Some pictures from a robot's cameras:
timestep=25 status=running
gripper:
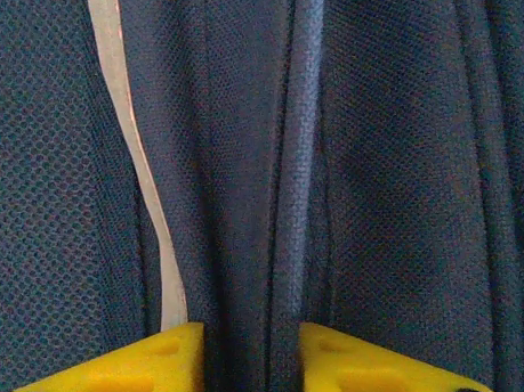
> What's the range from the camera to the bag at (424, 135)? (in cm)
9.4 centimeters.
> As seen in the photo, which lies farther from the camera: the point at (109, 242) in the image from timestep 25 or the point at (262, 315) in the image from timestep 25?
The point at (109, 242) in the image from timestep 25.
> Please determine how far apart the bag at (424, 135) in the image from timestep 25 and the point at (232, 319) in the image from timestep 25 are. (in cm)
5.4 centimeters.
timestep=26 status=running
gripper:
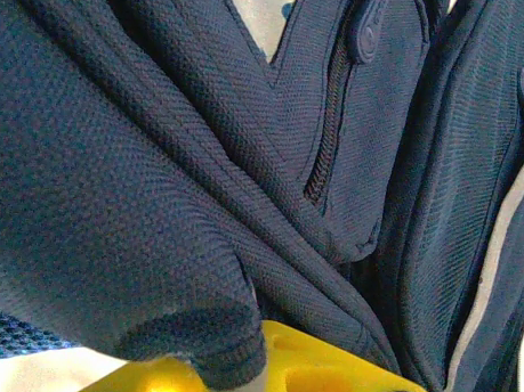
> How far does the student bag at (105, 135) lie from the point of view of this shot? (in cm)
6.5 centimeters.
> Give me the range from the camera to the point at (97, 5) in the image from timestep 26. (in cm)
7.7 centimeters.
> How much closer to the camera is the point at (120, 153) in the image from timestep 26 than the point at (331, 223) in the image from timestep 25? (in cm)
3.4 centimeters.
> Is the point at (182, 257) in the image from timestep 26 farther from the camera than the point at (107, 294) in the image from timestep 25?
Nope.
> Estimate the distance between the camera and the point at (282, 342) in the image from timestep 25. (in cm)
7.2 centimeters.
